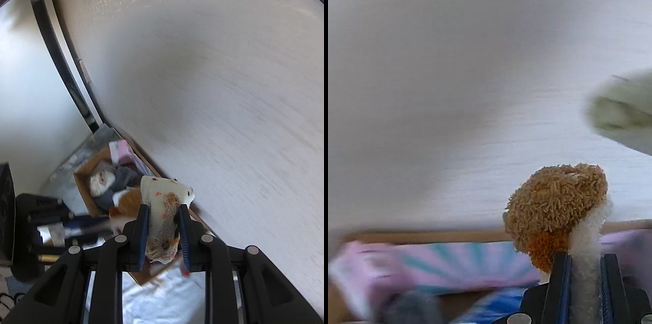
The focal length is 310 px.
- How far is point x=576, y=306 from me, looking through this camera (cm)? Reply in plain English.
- Point x=576, y=306 sits about 9.7 cm away.
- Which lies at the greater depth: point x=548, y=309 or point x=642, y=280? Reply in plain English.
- Point x=642, y=280 lies farther out.
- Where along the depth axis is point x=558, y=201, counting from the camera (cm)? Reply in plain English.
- Roughly 13.7 cm from the viewpoint.
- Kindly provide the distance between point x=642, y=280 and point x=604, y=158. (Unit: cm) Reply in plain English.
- About 15.6 cm apart.
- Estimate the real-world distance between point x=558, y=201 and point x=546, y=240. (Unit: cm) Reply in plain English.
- I'd say 1.9 cm.
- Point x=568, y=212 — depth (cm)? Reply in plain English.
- It's about 13.4 cm away.
